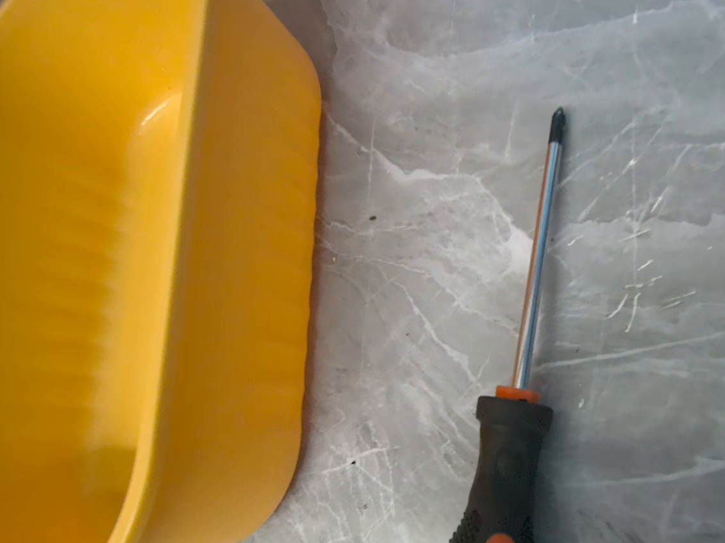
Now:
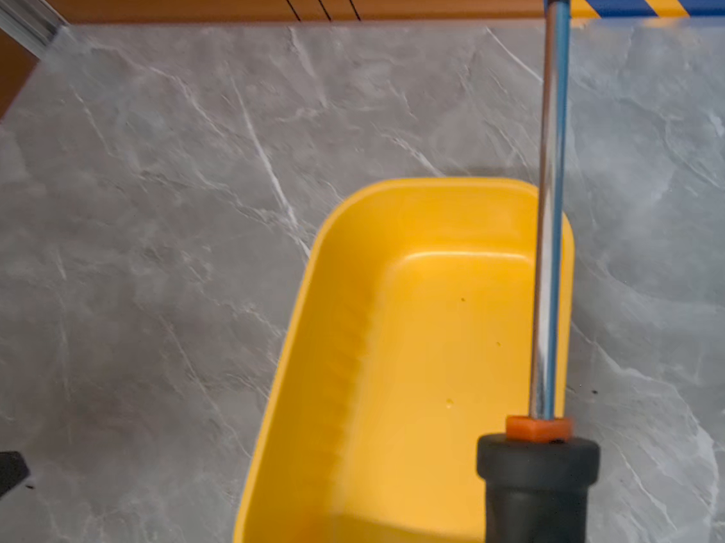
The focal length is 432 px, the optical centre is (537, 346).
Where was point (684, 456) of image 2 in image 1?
[492, 277]
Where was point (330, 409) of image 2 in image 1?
[62, 318]
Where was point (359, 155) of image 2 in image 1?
hidden
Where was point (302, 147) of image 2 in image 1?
hidden
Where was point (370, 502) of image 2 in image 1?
[132, 426]
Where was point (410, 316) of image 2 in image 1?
[166, 186]
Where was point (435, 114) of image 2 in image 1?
out of view
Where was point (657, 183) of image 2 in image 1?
out of view
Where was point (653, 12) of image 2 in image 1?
out of view
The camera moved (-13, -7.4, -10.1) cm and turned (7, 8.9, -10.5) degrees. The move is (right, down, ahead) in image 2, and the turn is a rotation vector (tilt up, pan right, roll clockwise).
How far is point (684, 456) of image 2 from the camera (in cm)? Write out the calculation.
Match in image 1: (492, 277)
Lens distortion: small
Without the rotation = (492, 277) rotated by (-7, -8.9, 10.5) degrees = (433, 316)
Shift in x = 433 - 684 = -251 px
Pixels from centre = 433 - 537 = -104 px
Depth = (focal length * move right - pixels from centre * move ahead) / shift = (432 * (-13) - (-104) * (-10.1)) / (-251) = (-5616 - 1050.4) / (-251) = -6666.4 / (-251) = 26.6 cm
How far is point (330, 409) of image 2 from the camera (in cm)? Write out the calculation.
Match in image 1: (62, 318)
Lens distortion: small
Without the rotation = (62, 318) rotated by (-7, -8.9, 10.5) degrees = (-97, 260)
Shift in x = -97 - 330 = -427 px
Pixels from centre = -97 - 537 = -634 px
Depth = (focal length * move right - pixels from centre * move ahead) / shift = (432 * (-13) - (-634) * (-10.1)) / (-427) = (-5616 - 6403.4) / (-427) = -12019.4 / (-427) = 28.1 cm
